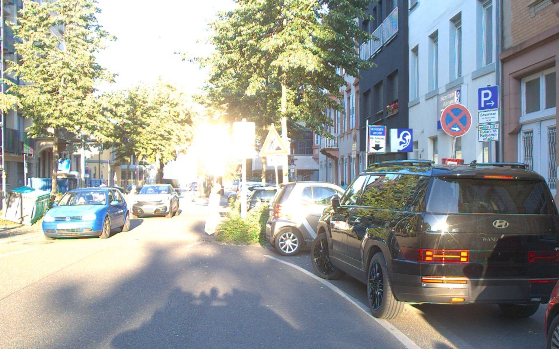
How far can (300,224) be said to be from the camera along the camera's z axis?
12.9 meters

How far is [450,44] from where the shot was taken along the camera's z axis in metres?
19.0

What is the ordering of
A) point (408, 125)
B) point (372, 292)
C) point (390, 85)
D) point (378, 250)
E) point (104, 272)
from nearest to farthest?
point (378, 250) → point (372, 292) → point (104, 272) → point (408, 125) → point (390, 85)

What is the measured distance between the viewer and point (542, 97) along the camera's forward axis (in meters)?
13.5

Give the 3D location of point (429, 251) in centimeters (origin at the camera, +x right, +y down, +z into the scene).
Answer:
(151, 73, 599)

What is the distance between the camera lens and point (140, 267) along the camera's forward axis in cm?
1090

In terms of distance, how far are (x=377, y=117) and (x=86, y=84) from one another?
1317cm

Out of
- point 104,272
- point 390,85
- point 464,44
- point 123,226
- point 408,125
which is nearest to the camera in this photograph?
point 104,272

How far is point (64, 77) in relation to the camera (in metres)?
26.2

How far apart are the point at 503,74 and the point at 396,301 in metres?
10.2

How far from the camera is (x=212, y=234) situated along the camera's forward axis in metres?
19.1

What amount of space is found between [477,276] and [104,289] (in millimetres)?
5153

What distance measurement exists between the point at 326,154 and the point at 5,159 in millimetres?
20259

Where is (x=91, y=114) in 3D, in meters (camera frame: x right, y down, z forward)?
(-7.73, -2.34, 24.79)

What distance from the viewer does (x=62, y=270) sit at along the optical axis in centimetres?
1052

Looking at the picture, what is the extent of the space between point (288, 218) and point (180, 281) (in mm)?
4142

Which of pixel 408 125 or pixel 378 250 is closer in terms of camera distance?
pixel 378 250

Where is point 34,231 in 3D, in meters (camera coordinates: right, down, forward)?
(-8.40, 1.87, 20.71)

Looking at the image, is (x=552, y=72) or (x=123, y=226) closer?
(x=552, y=72)

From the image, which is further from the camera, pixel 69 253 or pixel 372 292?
pixel 69 253

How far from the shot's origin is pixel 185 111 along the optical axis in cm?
6813

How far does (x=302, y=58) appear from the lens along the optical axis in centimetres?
1663

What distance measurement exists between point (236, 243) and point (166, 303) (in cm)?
801
